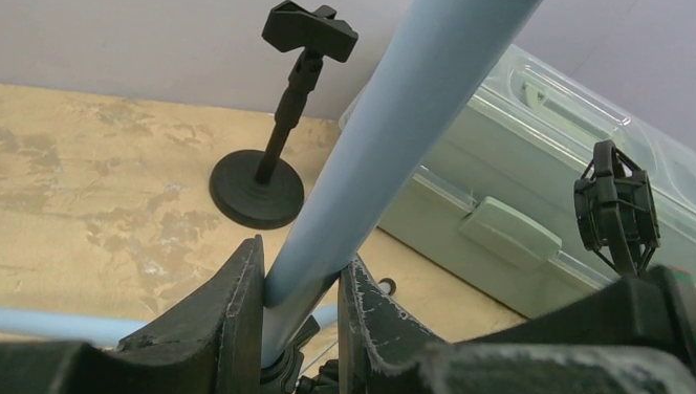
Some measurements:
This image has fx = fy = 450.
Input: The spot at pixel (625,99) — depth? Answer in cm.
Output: Around 67.7 centimeters.
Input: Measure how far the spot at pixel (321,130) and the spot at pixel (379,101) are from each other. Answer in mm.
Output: Around 560 millimeters.
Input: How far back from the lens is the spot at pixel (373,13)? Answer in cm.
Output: Around 55.6 centimeters.
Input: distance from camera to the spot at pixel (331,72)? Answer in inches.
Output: Around 23.8 inches.
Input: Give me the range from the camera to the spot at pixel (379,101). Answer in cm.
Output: Around 8.9 centimeters.
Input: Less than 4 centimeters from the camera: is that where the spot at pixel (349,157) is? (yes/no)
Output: No.
